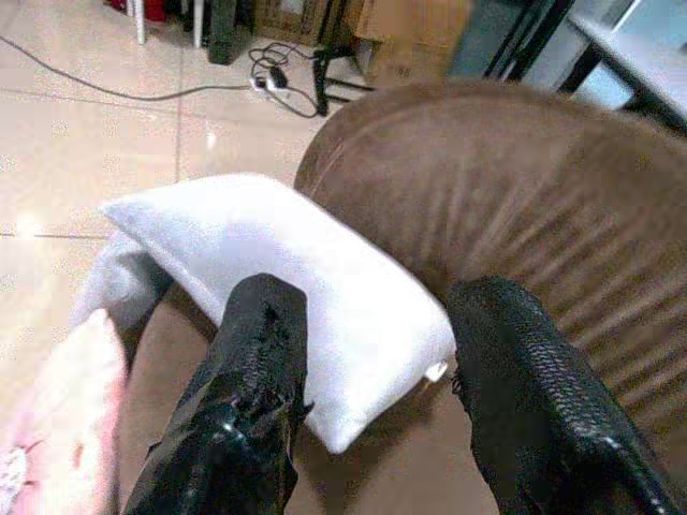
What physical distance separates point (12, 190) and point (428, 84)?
104.4 centimetres

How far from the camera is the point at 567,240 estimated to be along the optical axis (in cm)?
58.2

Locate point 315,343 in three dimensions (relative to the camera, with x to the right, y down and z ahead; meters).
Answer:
(-0.028, 0.082, 0.410)

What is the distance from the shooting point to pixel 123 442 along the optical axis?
19.05 inches

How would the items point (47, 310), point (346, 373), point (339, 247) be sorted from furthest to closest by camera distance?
point (47, 310) > point (339, 247) > point (346, 373)

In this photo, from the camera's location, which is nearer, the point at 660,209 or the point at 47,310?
the point at 660,209

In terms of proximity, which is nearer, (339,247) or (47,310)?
(339,247)

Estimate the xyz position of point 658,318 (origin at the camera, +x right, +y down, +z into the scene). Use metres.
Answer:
(0.367, 0.072, 0.510)

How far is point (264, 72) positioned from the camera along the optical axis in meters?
1.73

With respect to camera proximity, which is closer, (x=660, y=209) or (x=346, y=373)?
(x=346, y=373)

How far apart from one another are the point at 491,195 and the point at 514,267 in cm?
10.8

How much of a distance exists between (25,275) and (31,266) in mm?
24

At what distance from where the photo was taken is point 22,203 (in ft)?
3.48

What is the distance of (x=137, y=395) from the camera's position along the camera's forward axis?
1.689 feet

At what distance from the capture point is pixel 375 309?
450 millimetres

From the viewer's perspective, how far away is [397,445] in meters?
0.55

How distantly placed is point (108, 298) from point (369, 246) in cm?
37.0

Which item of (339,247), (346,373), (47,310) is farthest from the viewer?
(47,310)

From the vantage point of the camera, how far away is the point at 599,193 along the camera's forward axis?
22.31 inches

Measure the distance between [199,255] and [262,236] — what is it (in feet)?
0.25

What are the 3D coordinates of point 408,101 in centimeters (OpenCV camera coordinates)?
(9.0, -21.9, 61.5)

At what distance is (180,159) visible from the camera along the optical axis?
1.30m

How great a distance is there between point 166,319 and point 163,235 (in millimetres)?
128
